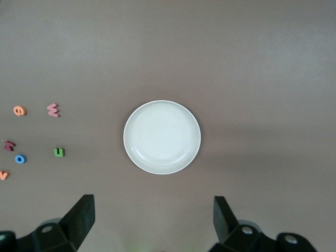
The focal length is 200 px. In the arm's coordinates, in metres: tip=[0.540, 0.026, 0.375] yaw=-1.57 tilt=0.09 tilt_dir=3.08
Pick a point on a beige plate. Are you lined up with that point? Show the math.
Beige plate: pixel (162, 136)
Where the gripper would land: (164, 120)
Gap right in the image ≈ -0.006 m
Gap up in the image ≈ -0.044 m
Image right, in the arm's axes = (cos(yaw), sin(yaw)) = (cos(-1.57), sin(-1.57)) = (0.001, -1.000)
Image up, in the arm's axes = (-sin(yaw), cos(yaw)) = (1.000, 0.001)
Move = gap right × image right + gap up × image up = -0.006 × (0.001, -1.000) + (-0.044) × (1.000, 0.001) = (-0.044, 0.006) m
New position = tip + move = (0.540, 0.026) + (-0.044, 0.006) = (0.496, 0.032) m
Distance to move = √((-0.044)² + 0.006²) = 0.044 m
Lined up (within 0.02 m)? 0.044 ≥ 0.02, so no
